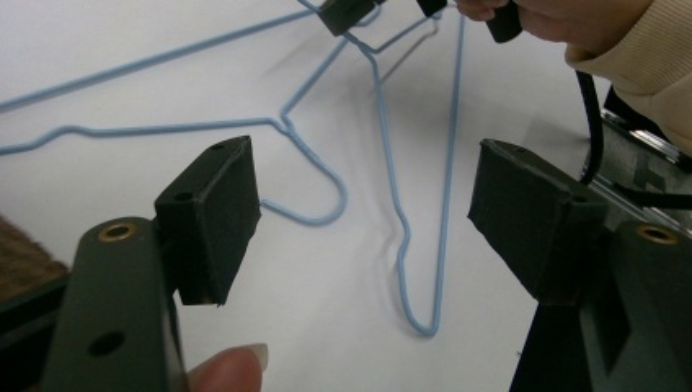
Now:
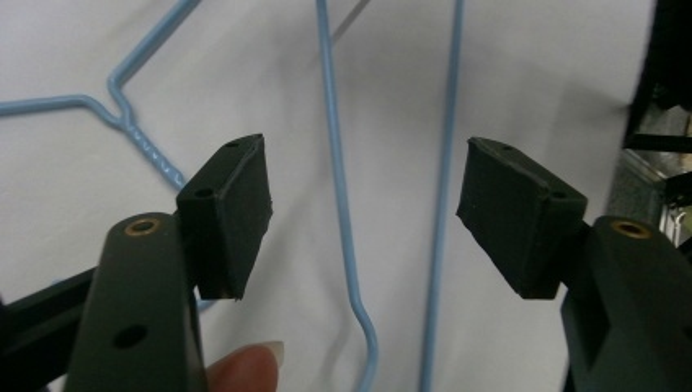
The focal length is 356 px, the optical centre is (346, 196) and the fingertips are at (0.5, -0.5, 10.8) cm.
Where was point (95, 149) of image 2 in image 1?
[275, 145]
